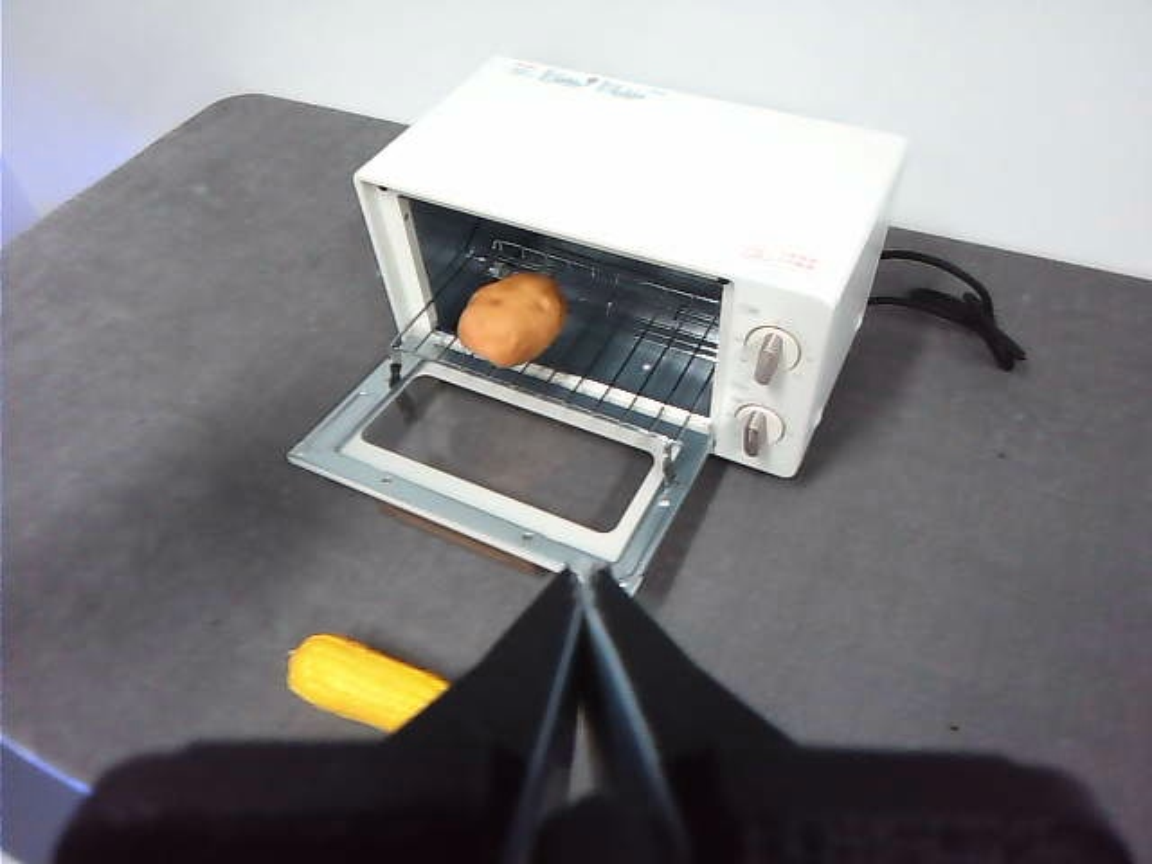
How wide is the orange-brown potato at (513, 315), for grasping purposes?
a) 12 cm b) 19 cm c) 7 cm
c) 7 cm
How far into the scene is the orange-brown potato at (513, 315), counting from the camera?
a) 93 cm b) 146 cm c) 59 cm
c) 59 cm
